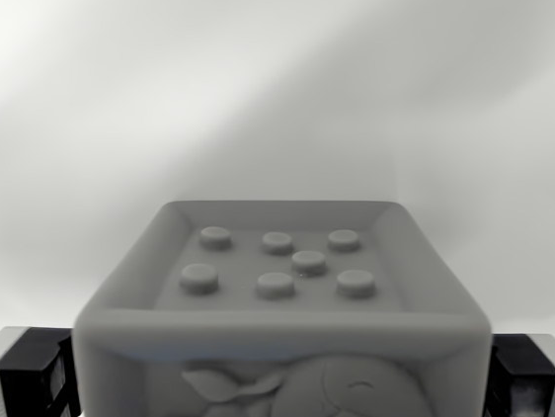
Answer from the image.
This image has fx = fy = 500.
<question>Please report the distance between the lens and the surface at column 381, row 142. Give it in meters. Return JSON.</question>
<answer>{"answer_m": 0.11}</answer>
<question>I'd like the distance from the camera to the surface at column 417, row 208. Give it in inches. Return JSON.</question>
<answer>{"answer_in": 5}</answer>
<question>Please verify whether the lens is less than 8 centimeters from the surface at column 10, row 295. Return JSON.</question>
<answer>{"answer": false}</answer>
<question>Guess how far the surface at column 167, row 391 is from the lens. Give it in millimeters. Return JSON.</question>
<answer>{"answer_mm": 70}</answer>
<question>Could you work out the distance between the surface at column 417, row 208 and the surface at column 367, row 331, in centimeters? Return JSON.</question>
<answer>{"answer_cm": 5}</answer>
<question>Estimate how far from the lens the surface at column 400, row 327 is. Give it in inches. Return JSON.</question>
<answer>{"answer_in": 3}</answer>
